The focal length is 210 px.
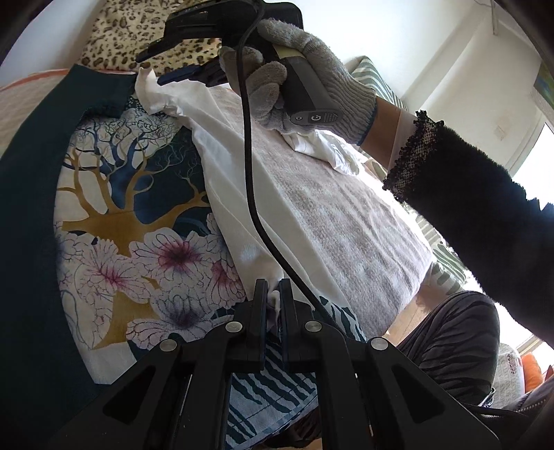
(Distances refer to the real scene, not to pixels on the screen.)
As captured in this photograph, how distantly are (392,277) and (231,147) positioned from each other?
0.260 m

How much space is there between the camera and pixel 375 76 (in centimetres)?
66.4

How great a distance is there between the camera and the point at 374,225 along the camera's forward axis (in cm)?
32.9

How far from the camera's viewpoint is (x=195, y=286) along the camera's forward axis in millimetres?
114

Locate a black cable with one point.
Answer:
(249, 173)

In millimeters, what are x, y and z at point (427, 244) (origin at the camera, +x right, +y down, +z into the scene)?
(469, 46, 522)

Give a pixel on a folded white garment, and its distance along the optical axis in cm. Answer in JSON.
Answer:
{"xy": [332, 152], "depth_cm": 36.6}

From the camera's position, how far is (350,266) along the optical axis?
21.1 cm

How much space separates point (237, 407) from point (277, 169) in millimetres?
254

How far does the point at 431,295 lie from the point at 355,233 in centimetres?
48.3

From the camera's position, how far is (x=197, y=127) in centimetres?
22.2

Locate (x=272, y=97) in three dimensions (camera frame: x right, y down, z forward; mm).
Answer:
(0, -104, 144)

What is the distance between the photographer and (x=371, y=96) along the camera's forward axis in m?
0.151

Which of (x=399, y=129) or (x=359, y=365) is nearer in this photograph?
(x=359, y=365)

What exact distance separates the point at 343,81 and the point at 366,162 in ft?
2.046

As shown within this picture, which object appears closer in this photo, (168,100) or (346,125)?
(346,125)

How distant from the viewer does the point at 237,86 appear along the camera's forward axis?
160 mm

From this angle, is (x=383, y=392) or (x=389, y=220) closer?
(x=383, y=392)

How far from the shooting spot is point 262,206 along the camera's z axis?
194mm
